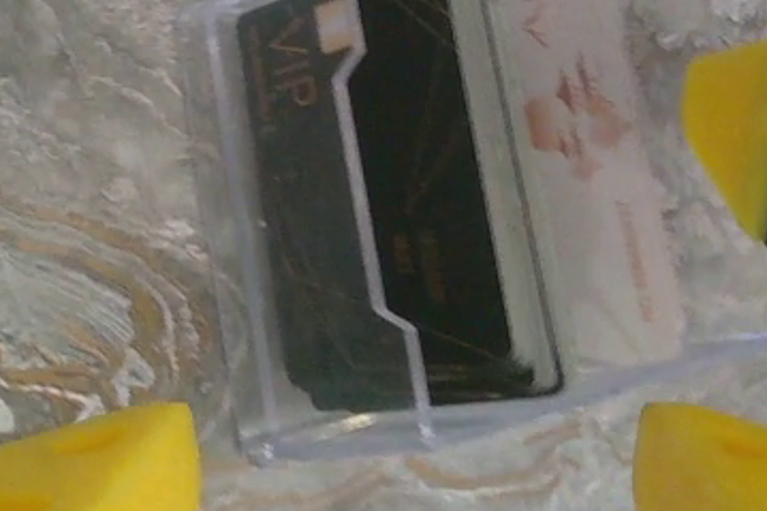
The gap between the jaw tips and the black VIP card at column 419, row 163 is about 3.3 inches.
